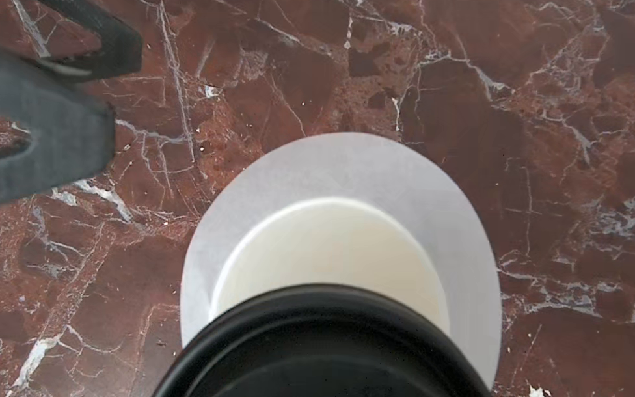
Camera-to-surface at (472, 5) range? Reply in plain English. The surface at (472, 5) appears at a camera distance of 38.2 cm.
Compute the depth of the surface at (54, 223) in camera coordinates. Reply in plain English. In this image, the depth of the surface at (54, 223) is roughly 34.4 cm.
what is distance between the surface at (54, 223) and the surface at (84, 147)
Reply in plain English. The surface at (84, 147) lies at a distance from the surface at (54, 223) of about 29.0 cm.
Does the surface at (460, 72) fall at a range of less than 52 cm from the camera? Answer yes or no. yes
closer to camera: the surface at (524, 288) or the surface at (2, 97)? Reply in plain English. In this photo, of the surface at (524, 288) and the surface at (2, 97), the one closer to the camera is the surface at (2, 97).
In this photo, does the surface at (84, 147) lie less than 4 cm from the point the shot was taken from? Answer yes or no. no
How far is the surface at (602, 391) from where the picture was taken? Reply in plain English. The distance between the camera and the surface at (602, 391) comes out to 31.3 cm.
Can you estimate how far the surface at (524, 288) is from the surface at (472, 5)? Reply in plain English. distance from the surface at (472, 5) to the surface at (524, 288) is roughly 22.6 cm
